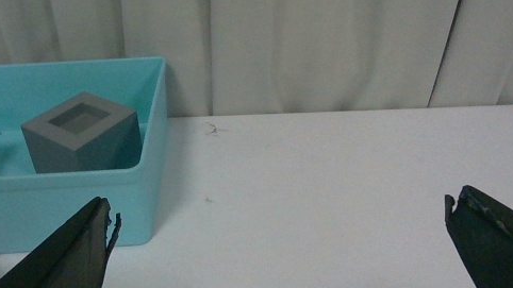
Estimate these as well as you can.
Which of the image's two halves, right or left, should you print if you want the square-recess cube @ (85,133) out of the print?

right

If you were moving the blue box @ (5,212) instead, would you move it left or right, as the camera sees it, to put it dead centre?

right

